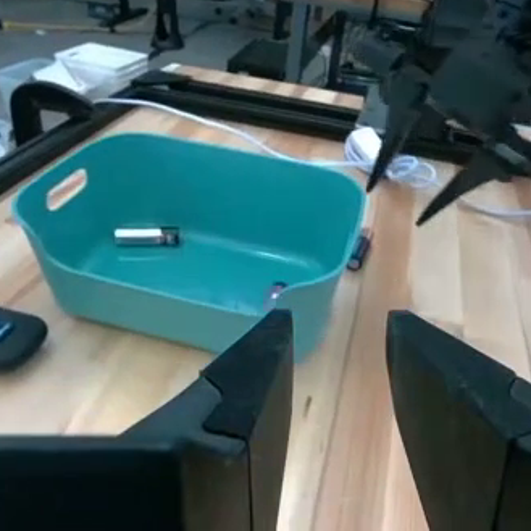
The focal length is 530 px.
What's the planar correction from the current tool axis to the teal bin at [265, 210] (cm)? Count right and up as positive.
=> [-3.3, -5.7]
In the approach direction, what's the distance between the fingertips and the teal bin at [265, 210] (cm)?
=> 29.4
